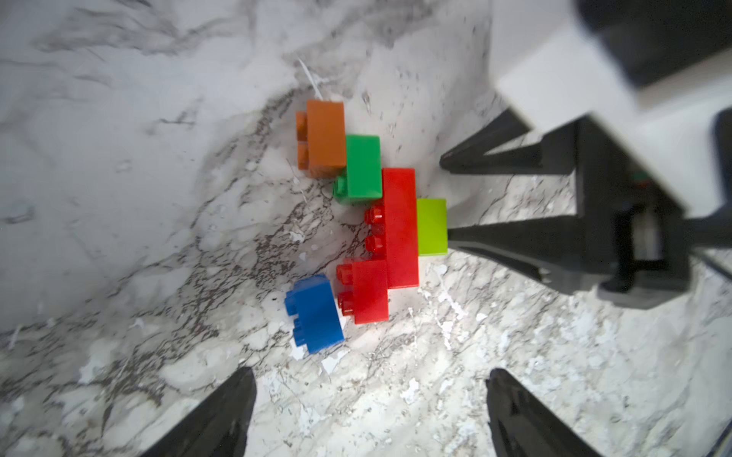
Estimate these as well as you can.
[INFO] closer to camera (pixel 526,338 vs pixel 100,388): pixel 100,388
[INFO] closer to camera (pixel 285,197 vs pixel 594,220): pixel 594,220
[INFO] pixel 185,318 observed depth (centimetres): 14.2
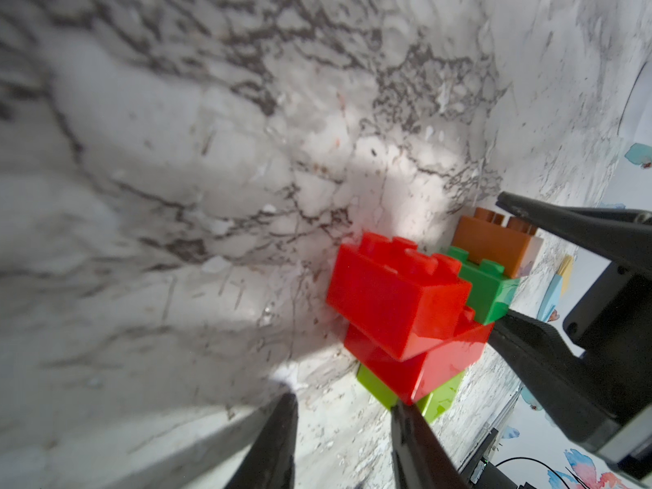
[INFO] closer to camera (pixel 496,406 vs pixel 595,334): pixel 595,334
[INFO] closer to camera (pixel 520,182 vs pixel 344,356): pixel 344,356
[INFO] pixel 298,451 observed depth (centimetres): 10.9
